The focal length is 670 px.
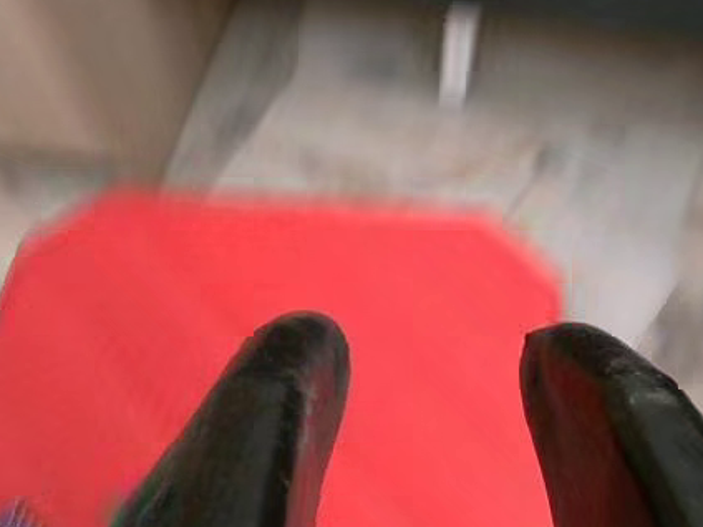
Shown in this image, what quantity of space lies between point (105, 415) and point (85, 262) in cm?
7.9

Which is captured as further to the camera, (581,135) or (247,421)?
(581,135)

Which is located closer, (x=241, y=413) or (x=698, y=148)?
(x=241, y=413)

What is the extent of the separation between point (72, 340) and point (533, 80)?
815 millimetres

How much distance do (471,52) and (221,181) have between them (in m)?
0.370

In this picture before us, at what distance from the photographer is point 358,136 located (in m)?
0.927

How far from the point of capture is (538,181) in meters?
0.878

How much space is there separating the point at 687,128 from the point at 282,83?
575 mm

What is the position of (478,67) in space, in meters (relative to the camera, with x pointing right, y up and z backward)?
(0.184, 0.286, -0.975)

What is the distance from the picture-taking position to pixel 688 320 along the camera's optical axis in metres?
0.770

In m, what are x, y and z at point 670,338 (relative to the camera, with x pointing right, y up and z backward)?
(0.379, -0.089, -0.760)

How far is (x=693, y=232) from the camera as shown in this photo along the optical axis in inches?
32.50

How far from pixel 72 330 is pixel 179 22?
2.196ft

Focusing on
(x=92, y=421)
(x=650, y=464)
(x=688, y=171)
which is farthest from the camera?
(x=688, y=171)

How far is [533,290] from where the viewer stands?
308mm

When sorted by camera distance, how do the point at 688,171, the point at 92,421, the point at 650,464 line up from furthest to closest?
1. the point at 688,171
2. the point at 92,421
3. the point at 650,464

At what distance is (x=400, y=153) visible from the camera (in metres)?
0.910

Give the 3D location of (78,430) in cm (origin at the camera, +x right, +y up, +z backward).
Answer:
(-11.4, -7.0, -28.5)

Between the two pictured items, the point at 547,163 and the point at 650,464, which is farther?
the point at 547,163

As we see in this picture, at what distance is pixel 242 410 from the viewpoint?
0.218ft

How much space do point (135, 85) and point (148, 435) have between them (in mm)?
628

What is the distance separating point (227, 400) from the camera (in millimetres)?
68

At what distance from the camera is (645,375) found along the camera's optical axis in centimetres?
6.9
